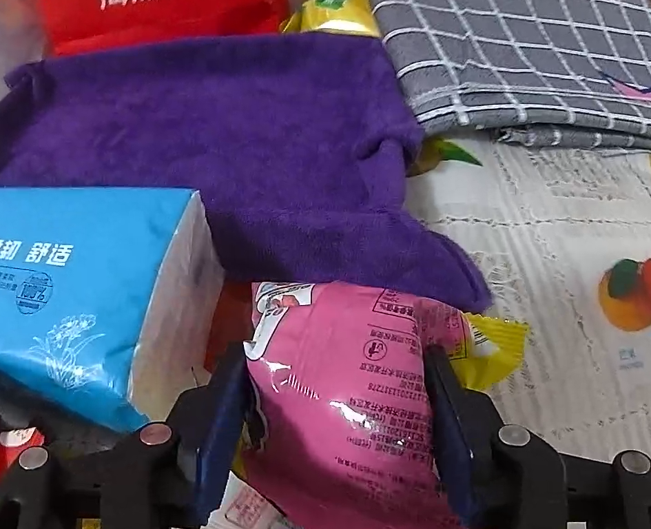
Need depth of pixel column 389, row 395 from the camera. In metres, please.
0.094 m
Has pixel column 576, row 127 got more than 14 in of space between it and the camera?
no
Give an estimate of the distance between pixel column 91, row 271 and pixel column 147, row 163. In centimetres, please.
14.4 cm
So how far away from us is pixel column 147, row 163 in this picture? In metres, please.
0.250 m
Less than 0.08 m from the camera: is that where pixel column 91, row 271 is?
no
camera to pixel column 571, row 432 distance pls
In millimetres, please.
146 mm
